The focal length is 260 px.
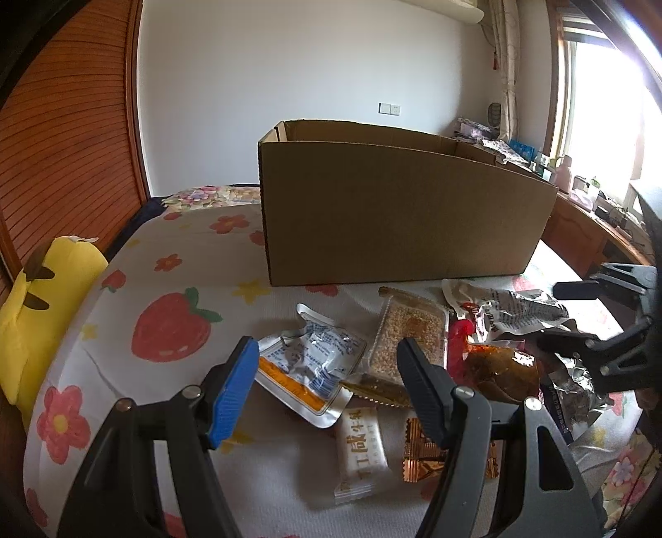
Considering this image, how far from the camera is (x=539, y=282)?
0.817ft

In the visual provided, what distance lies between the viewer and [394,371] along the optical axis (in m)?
0.13

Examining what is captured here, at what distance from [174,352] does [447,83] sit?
7.726 ft

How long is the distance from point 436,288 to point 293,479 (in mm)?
202

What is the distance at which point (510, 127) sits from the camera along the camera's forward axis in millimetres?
1327

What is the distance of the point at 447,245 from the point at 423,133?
0.25 meters

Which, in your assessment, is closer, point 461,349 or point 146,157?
point 461,349

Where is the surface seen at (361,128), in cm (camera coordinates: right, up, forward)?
(4.9, 22.3, 34.2)

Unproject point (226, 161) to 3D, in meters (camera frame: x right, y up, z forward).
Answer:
(-0.779, 0.859, 1.687)

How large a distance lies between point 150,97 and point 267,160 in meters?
2.08

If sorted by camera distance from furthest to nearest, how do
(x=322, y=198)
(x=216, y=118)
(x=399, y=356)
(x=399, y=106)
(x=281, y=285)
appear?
(x=399, y=106) > (x=216, y=118) > (x=281, y=285) > (x=322, y=198) > (x=399, y=356)

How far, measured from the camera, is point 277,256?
203 millimetres

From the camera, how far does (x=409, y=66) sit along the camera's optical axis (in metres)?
1.38

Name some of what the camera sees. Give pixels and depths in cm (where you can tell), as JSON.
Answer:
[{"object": "small white bar", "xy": [362, 453], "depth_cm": 10.2}, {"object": "bed", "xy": [173, 265], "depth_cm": 23.9}, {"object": "copper foil bar", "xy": [426, 455], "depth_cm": 9.5}, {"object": "silver-and-blue pouch", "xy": [308, 372], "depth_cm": 13.6}, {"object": "slatted wooden wardrobe", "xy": [70, 137]}]

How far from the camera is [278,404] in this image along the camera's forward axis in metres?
0.14

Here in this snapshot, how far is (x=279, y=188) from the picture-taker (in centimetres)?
16.6

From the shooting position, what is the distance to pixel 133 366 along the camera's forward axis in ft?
0.45

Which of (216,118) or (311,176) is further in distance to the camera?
(216,118)
